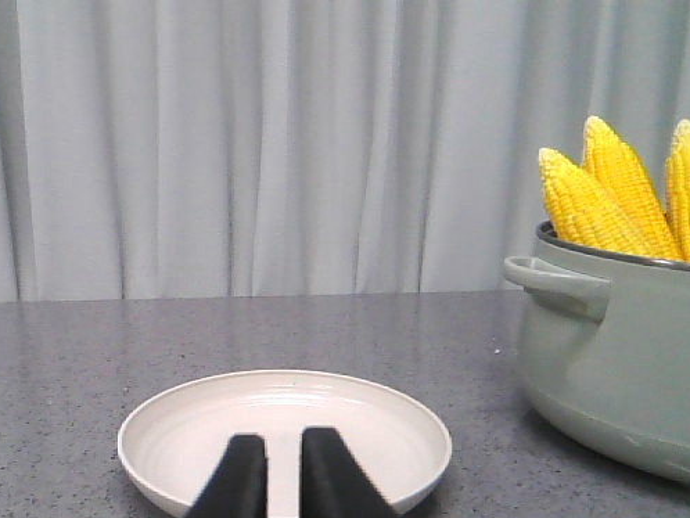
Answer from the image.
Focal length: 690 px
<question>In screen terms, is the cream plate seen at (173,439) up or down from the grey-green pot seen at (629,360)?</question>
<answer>down</answer>
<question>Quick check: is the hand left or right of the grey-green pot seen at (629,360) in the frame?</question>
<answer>left</answer>
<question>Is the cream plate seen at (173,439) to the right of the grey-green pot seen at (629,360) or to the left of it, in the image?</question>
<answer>left</answer>
